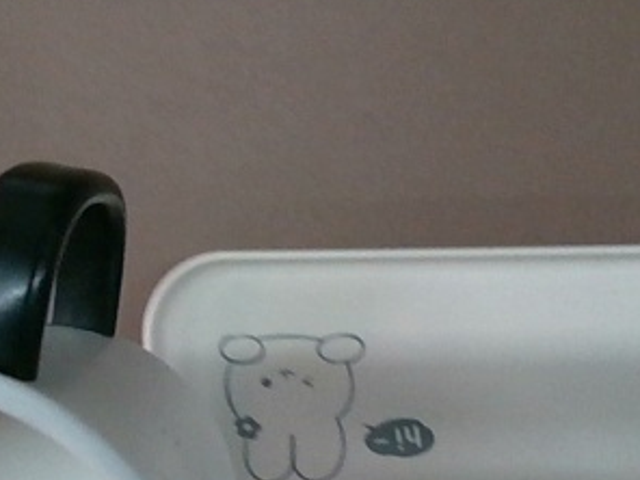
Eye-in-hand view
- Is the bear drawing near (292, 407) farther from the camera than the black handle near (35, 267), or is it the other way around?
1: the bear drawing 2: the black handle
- 1
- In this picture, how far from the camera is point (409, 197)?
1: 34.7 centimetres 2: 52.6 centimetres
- 1
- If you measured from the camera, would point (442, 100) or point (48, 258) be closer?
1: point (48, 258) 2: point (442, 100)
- 1
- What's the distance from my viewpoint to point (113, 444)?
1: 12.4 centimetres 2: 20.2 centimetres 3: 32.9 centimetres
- 1
